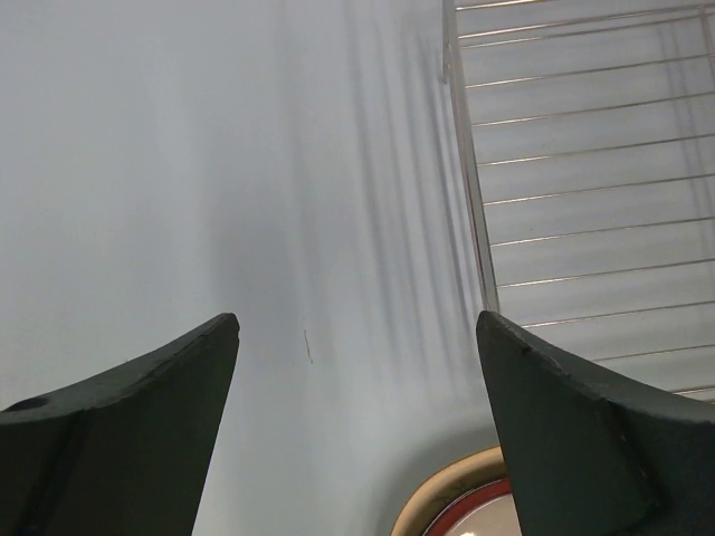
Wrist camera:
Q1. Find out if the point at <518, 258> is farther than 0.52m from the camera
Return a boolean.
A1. false

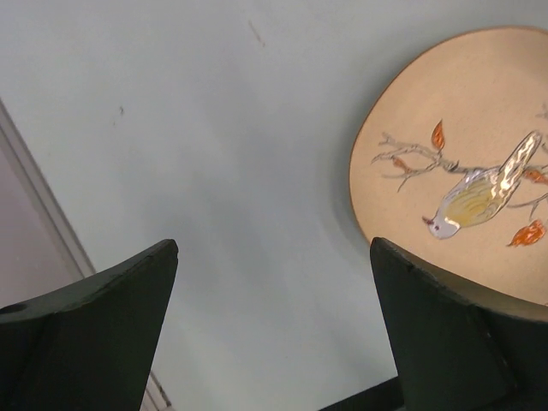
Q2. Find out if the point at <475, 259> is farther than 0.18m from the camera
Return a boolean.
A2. true

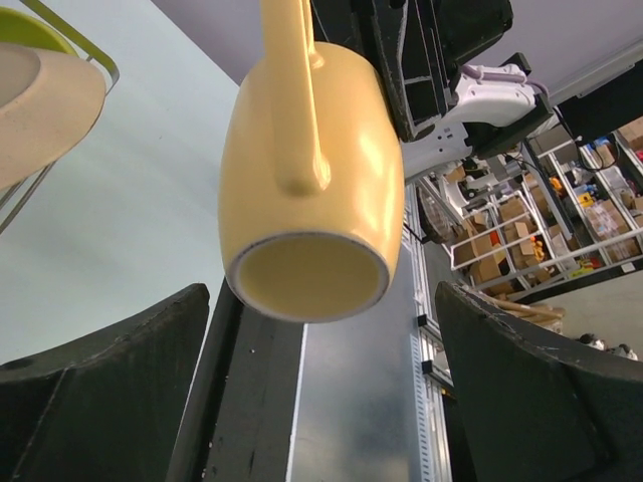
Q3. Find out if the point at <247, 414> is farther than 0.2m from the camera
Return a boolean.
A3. true

